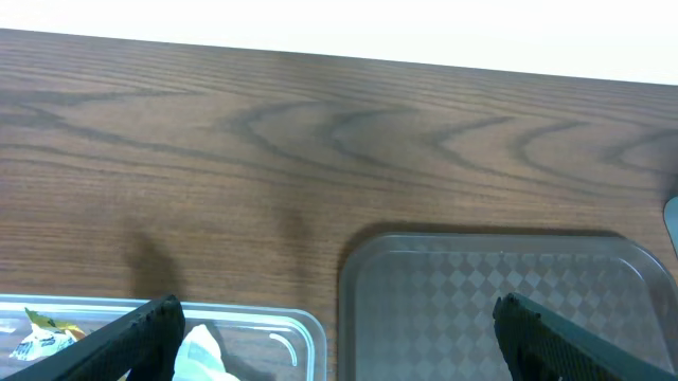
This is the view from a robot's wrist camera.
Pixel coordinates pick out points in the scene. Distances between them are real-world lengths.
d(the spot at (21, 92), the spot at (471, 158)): 17.9 in
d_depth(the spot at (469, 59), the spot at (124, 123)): 2.2 in
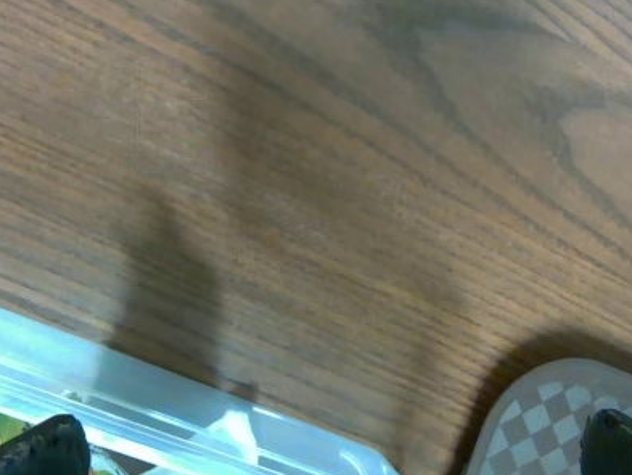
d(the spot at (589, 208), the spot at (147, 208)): 8.5 in
